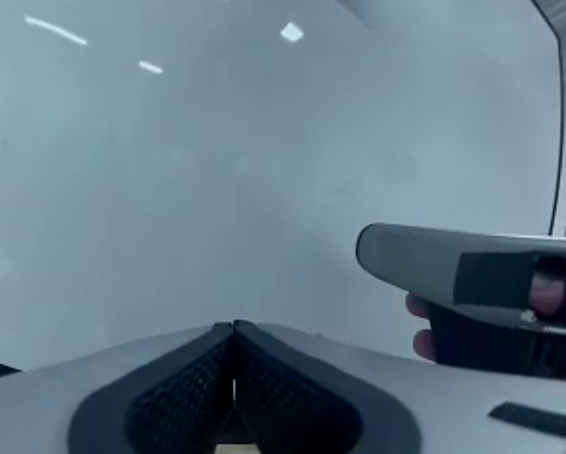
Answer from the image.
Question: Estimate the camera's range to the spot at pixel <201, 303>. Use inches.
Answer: About 11.0 in.

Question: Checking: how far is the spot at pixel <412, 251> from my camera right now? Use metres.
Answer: About 0.112 m.

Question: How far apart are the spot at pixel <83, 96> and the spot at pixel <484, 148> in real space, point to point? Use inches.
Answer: About 21.7 in.

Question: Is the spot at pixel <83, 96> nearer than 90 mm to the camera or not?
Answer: No.

